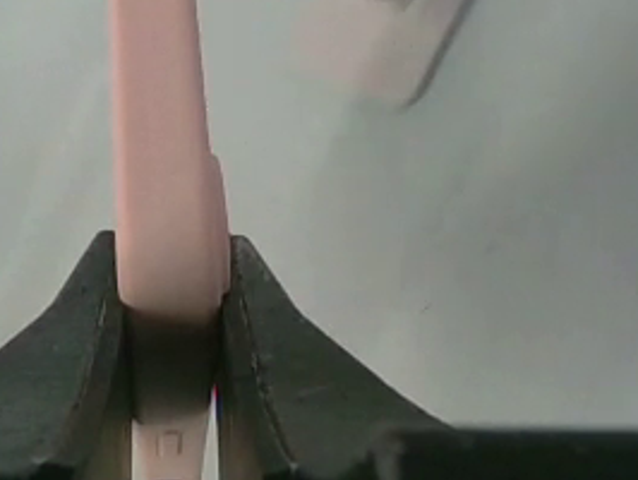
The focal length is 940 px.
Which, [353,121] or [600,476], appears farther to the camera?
[353,121]

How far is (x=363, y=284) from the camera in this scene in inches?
14.62

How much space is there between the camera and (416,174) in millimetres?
368

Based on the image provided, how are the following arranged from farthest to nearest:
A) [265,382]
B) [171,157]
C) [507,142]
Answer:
[507,142] → [171,157] → [265,382]

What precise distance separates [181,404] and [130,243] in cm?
2.8

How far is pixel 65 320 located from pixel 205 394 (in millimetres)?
31

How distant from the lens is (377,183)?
37.5 centimetres

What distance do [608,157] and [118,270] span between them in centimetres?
25.4

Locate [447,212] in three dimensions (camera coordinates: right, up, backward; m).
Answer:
(0.047, 0.011, -0.360)

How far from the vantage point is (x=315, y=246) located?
38.5cm

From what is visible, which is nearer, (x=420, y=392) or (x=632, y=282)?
(x=632, y=282)

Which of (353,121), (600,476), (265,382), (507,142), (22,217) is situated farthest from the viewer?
(22,217)

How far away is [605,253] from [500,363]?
0.170 ft

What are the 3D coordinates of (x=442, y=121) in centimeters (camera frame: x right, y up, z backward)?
(4.6, 4.6, -36.6)

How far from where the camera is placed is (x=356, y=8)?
39.0 cm

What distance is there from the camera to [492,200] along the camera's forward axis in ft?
1.154

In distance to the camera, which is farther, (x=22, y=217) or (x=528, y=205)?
(x=22, y=217)

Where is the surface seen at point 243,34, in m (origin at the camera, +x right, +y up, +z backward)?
(-0.034, 0.093, -0.420)

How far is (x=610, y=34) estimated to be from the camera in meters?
0.340

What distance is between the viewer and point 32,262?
0.461 m

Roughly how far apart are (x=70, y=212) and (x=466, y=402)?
21.5 centimetres

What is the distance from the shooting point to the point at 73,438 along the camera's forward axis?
7.2cm

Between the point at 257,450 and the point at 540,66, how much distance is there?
302 mm
